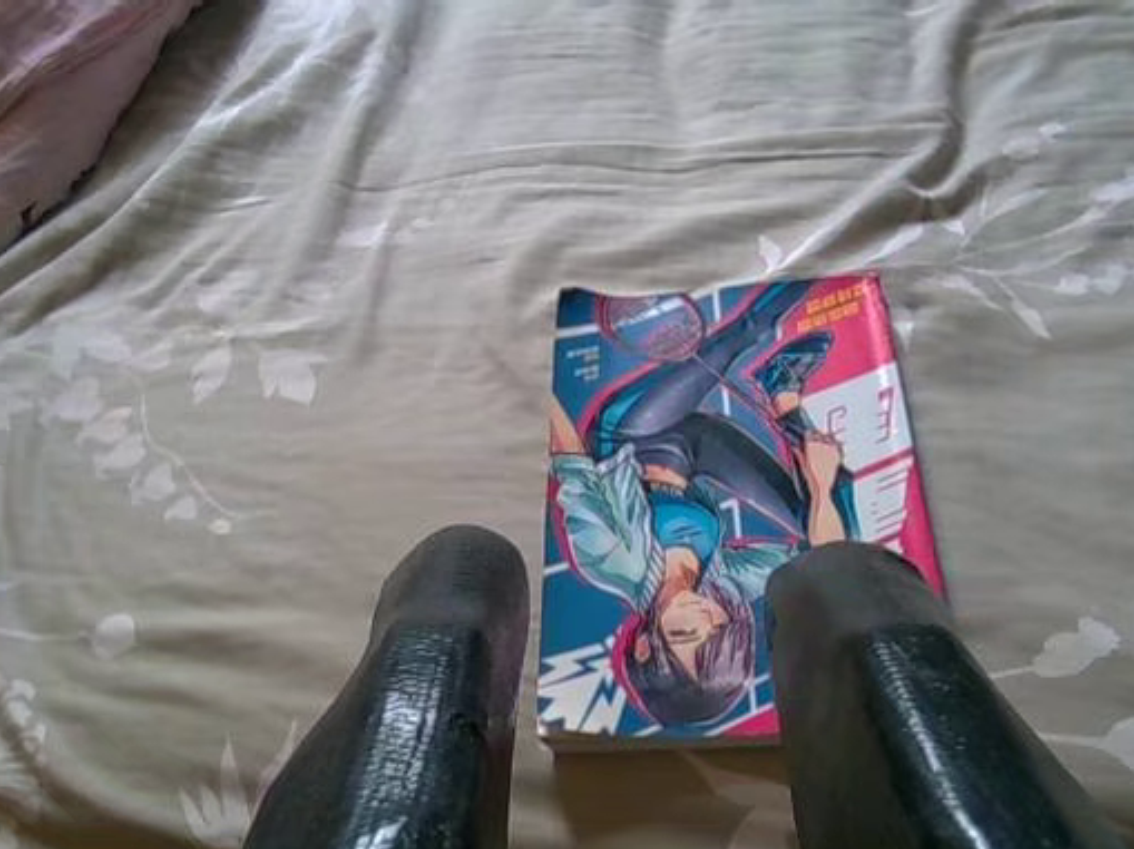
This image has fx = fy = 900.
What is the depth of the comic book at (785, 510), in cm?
35.4
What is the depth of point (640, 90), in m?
0.511
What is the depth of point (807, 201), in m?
0.449
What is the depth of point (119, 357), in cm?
46.5
